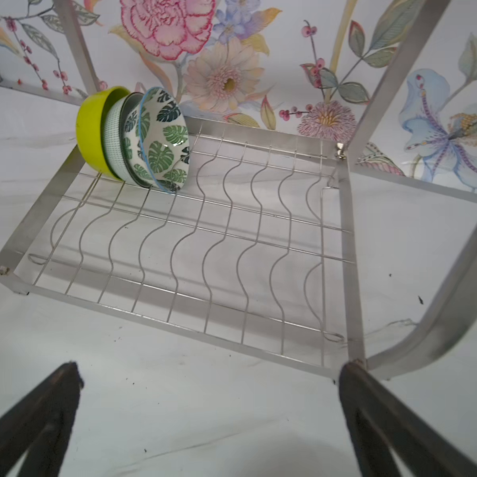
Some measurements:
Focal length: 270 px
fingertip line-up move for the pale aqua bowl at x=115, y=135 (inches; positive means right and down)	(-3.9, -1.5)
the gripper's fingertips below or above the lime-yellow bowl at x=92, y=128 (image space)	below
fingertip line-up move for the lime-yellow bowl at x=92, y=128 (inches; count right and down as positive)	(-5.0, -1.7)
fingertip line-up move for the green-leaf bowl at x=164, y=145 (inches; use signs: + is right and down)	(-2.2, -0.4)
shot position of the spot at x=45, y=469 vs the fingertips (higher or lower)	lower
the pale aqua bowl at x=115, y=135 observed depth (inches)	11.9
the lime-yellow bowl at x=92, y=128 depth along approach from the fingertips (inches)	10.3
